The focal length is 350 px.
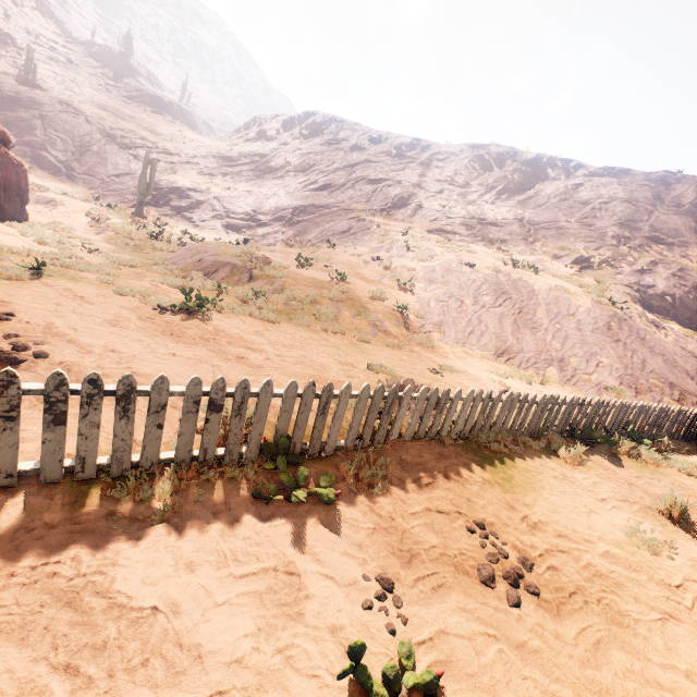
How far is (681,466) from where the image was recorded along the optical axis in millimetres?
7383

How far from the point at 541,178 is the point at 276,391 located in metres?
47.2

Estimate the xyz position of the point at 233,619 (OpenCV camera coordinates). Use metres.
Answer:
(-0.77, 1.82, 2.34)

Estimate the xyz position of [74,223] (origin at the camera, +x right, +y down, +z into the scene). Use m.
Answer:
(-14.88, -6.78, 18.94)

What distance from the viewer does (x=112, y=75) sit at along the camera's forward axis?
61.5m

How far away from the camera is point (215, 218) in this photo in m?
33.2

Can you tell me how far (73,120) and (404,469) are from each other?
5204 centimetres

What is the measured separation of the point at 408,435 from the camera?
5074mm

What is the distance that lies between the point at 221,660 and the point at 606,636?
3228 millimetres

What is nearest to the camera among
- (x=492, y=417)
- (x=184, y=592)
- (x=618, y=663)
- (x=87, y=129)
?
(x=184, y=592)

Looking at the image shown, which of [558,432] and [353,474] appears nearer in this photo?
[353,474]

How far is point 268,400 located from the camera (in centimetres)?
375

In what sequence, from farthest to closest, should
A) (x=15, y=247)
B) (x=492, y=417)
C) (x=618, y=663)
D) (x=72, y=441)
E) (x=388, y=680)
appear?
(x=15, y=247), (x=492, y=417), (x=72, y=441), (x=618, y=663), (x=388, y=680)

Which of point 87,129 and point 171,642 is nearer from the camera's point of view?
point 171,642

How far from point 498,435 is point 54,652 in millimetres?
5986

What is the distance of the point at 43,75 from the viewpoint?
49.7 m

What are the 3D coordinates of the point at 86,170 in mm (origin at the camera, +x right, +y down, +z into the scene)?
(-26680, -18138, 35500)

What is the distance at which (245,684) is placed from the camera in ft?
6.60

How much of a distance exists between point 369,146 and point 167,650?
183ft

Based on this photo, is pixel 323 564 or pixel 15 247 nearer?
pixel 323 564

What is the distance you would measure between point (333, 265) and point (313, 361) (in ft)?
33.4

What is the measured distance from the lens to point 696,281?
72.2ft

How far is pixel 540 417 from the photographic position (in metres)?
6.66
